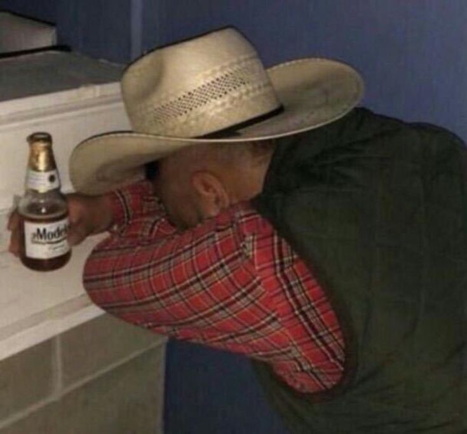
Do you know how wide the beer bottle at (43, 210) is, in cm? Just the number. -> 6.8
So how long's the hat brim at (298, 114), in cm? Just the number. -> 42.6
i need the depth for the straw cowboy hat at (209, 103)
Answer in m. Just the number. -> 1.765
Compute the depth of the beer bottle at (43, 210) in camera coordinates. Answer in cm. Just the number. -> 192.1
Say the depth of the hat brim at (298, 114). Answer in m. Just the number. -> 1.828
